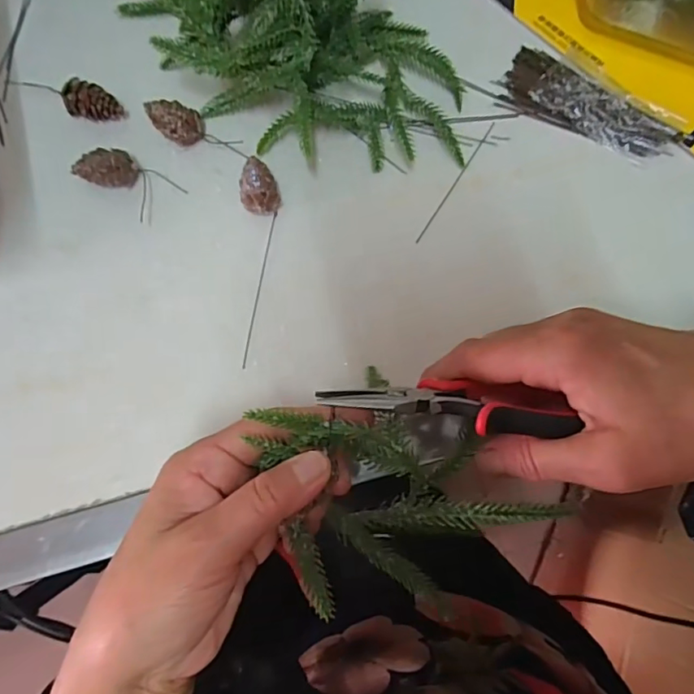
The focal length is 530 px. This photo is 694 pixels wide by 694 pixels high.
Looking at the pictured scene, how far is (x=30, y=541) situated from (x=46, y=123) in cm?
25.5

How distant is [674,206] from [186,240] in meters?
0.310

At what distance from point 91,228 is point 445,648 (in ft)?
1.132

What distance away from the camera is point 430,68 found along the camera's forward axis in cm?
34.2

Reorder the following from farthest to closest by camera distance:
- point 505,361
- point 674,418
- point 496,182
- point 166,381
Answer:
point 496,182
point 166,381
point 505,361
point 674,418

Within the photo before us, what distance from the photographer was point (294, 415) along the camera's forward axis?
0.230 metres

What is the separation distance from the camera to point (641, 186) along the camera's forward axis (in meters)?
0.337

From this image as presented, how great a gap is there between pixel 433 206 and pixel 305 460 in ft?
0.632

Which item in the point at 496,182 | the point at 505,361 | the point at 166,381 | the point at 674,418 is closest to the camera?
the point at 674,418

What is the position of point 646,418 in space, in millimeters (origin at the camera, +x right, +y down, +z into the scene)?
(109, 26, 191)

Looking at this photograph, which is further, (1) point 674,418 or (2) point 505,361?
(2) point 505,361

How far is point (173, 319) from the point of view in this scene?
315 mm

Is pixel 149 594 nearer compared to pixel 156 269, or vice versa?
pixel 149 594

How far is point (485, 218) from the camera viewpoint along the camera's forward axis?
33.0 centimetres

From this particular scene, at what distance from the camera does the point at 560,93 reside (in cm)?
34.2

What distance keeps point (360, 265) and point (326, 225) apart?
3.4 cm

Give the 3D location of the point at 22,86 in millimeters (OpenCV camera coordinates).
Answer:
(-213, -171, 346)

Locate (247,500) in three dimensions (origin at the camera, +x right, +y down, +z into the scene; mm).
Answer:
(-39, 60, 205)

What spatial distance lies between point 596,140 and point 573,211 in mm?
53

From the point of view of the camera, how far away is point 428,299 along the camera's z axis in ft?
1.043

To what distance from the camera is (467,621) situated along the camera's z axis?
37.3 cm

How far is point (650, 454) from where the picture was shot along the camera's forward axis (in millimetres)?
190
